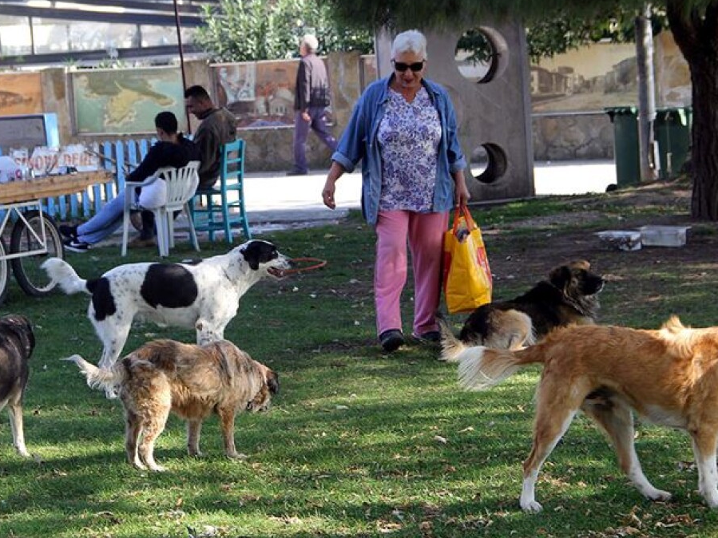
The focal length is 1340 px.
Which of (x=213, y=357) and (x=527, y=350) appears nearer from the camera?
(x=527, y=350)

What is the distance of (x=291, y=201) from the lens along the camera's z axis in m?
19.4

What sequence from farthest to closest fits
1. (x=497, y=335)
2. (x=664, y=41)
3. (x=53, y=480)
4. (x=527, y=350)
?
1. (x=664, y=41)
2. (x=497, y=335)
3. (x=53, y=480)
4. (x=527, y=350)

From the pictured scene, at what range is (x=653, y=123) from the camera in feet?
60.8

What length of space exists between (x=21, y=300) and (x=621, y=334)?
778 cm

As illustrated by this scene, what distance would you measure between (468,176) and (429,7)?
4.68m

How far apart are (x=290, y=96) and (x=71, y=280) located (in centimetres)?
1732

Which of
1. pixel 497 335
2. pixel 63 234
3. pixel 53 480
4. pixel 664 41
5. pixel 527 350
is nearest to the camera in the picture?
pixel 527 350

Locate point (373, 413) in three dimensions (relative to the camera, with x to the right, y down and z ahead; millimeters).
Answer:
(78, 782, 7273)

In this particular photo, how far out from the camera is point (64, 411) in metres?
7.76

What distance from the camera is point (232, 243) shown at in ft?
48.0

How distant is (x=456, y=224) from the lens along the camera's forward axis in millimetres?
8758

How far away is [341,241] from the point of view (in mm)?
14487

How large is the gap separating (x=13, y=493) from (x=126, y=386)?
0.70m

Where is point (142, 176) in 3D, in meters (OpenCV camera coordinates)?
(-2.25, -0.96, 13.96)

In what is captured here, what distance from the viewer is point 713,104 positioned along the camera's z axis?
13.3 meters

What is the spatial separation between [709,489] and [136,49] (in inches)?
1272

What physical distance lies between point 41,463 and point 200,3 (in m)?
31.2

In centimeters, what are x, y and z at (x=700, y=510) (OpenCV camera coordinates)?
(134, 95, 525)

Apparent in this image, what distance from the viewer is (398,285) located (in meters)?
8.82

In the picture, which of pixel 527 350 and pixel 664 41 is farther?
pixel 664 41

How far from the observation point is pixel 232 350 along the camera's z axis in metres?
6.67

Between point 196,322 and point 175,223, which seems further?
point 175,223
